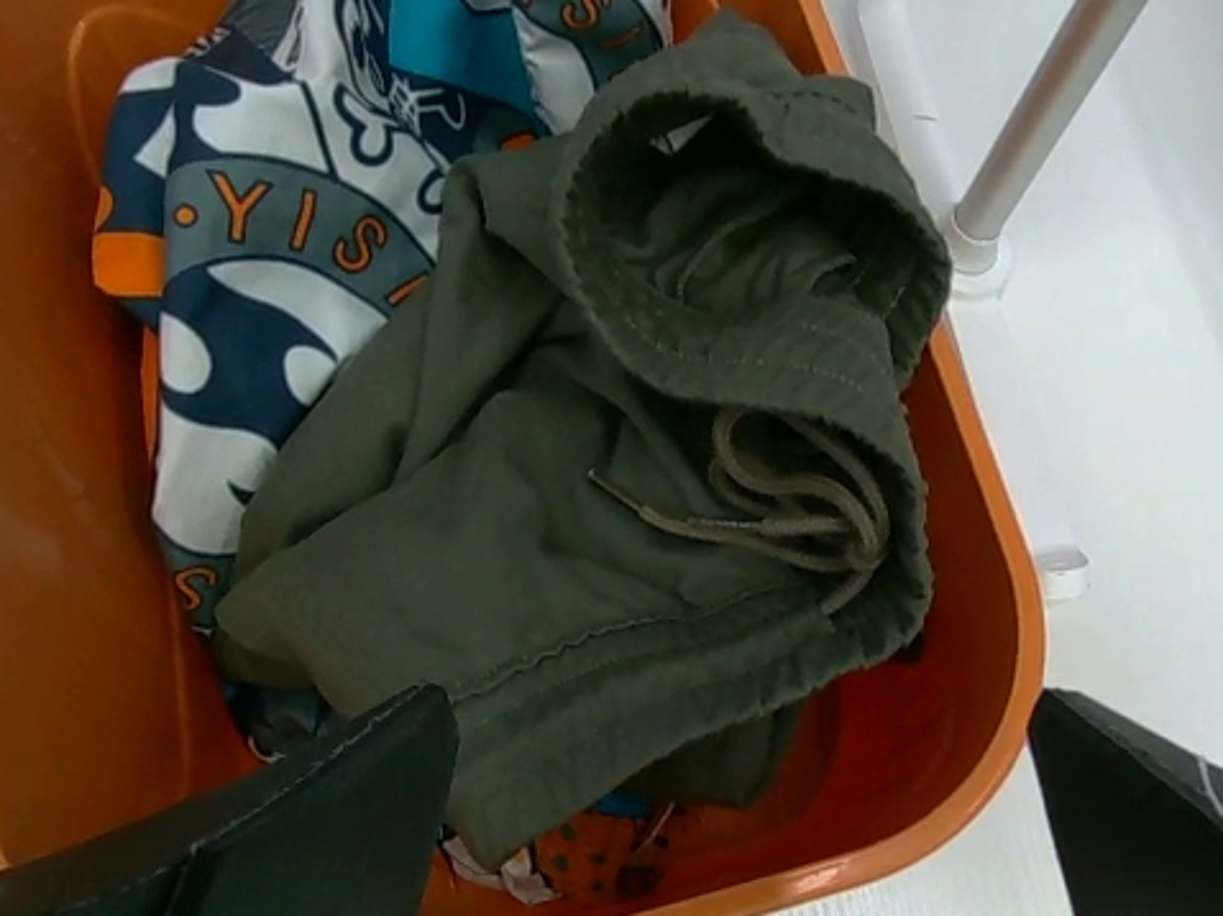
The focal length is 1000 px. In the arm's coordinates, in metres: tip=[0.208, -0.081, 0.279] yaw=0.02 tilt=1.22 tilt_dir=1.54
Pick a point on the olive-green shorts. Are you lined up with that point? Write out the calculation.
Olive-green shorts: pixel (630, 472)
Going straight down, the gripper lands at: (664, 854)
Error right in the picture ≈ -0.021 m
Error up in the picture ≈ 0.106 m
Picture right, in the arm's axes = (cos(yaw), sin(yaw)) = (cos(0.02), sin(0.02)) = (1.000, 0.020)
Picture up, in the arm's axes = (-sin(yaw), cos(yaw)) = (-0.020, 1.000)
Move = error right · picture right + error up · picture up = -0.021 · (1.000, 0.020) + 0.106 · (-0.020, 1.000) = (-0.023, 0.106) m
Target = tip + move = (0.208, -0.081) + (-0.023, 0.106) = (0.185, 0.025) m
Distance to move = √((-0.023)² + 0.106²) = 0.108 m
Lined up (within 0.02 m)? 0.108 ≥ 0.02, so no
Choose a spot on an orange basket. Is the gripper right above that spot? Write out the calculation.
Orange basket: pixel (976, 791)
Going straight down, the gripper lands at: (664, 854)
Error right in the picture ≈ 0.074 m
Error up in the picture ≈ 0.007 m
Picture right, in the arm's axes = (cos(yaw), sin(yaw)) = (cos(0.02), sin(0.02)) = (1.000, 0.020)
Picture up, in the arm's axes = (-sin(yaw), cos(yaw)) = (-0.020, 1.000)
Move = error right · picture right + error up · picture up = 0.074 · (1.000, 0.020) + 0.007 · (-0.020, 1.000) = (0.074, 0.008) m
Target = tip + move = (0.208, -0.081) + (0.074, 0.008) = (0.282, -0.073) m
Distance to move = √(0.074² + 0.008²) = 0.074 m
Lined up (within 0.02 m)? 0.074 ≥ 0.02, so no
